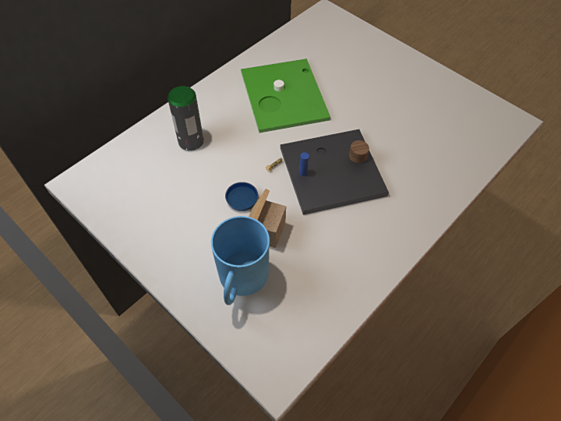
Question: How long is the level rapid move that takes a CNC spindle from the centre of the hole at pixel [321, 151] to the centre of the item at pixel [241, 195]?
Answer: 19.1 centimetres

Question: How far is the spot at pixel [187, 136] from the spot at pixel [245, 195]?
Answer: 16.5 centimetres

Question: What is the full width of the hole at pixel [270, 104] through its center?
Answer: 5.0 centimetres

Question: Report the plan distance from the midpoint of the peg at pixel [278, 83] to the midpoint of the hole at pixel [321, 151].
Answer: 20.3 centimetres

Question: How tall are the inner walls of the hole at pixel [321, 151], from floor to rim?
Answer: 0.4 centimetres

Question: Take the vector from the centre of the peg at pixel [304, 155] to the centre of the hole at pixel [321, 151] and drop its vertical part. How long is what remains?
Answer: 6.7 centimetres

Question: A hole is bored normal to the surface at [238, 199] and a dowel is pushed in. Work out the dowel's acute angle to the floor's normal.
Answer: 0°

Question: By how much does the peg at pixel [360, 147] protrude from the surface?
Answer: 2.7 centimetres

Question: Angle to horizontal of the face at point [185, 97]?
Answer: 0°

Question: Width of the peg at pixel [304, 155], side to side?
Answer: 1.6 centimetres

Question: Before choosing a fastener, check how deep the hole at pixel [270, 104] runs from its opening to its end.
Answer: 0.6 centimetres

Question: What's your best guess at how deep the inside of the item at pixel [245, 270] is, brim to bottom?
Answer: 11.2 centimetres

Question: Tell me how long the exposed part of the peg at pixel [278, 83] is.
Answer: 1.3 centimetres

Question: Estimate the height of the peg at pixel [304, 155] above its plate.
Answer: 5.3 centimetres

